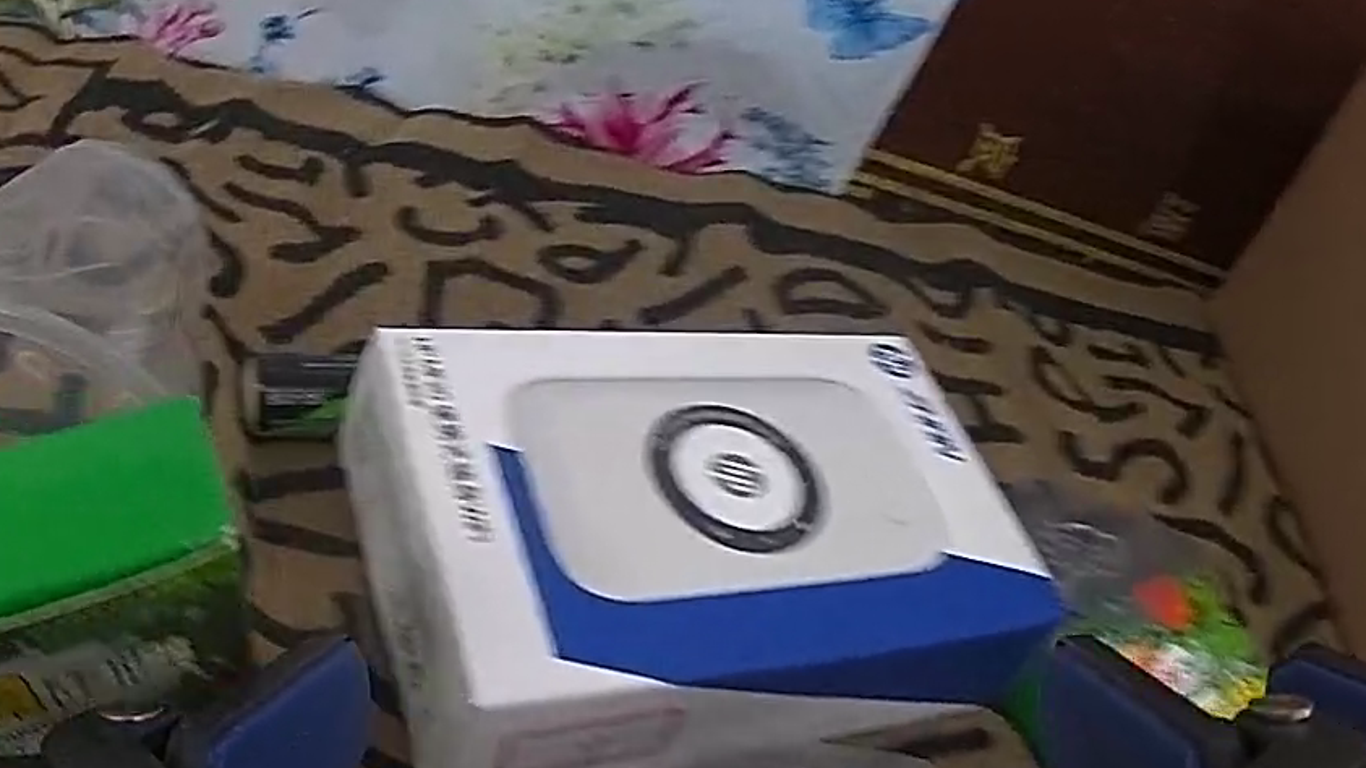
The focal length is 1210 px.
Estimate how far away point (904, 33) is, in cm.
34.0
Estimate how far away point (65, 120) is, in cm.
26.3
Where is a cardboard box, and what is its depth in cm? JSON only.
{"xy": [632, 550], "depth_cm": 18.5}
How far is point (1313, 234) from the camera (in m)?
0.333
